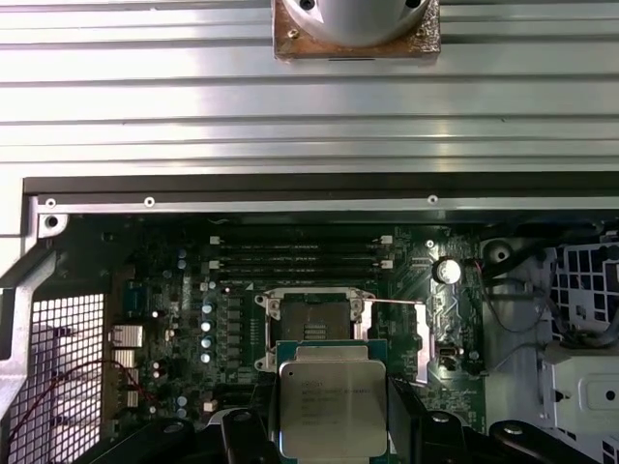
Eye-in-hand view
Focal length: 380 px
**For the log: distance between the cpu cover at pixel x=423, y=339 and pixel x=444, y=226?**
Approx. 10.7 centimeters

**I need the actual distance from pixel x=188, y=117 to pixel x=535, y=312, not the on-screen one.**
Approx. 36.6 centimeters

**I want to know how far pixel x=98, y=397 is from pixel x=423, y=41.**
Approx. 41.0 centimeters

**Distance of the cpu cover at pixel x=423, y=339 from the lens?**
Approx. 27.5 centimeters

**How far would I have to move to get from pixel x=516, y=411 to pixel x=368, y=189 in a straight line?**
Approx. 27.5 centimeters

**How far away does pixel x=188, y=117 sit from the point where this was shot?**
Approx. 36.3 centimeters

**What is the distance between the camera and pixel x=98, y=397?**
Approx. 28.6 centimeters

